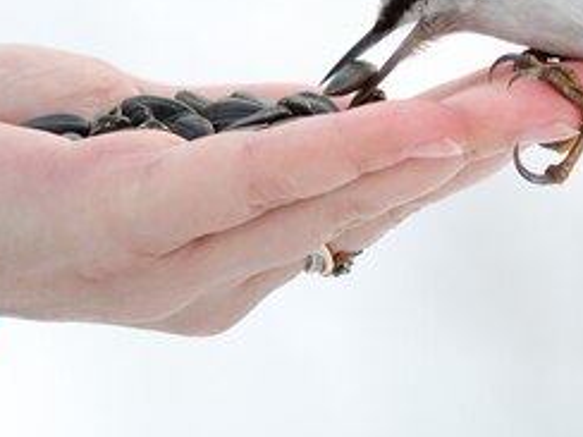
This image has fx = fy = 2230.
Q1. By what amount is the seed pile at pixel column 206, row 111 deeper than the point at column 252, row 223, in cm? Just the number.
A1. 7.0

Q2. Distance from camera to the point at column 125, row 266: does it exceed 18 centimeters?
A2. yes

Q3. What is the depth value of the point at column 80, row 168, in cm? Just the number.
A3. 36.3

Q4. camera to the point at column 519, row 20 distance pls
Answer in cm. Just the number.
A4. 42.6

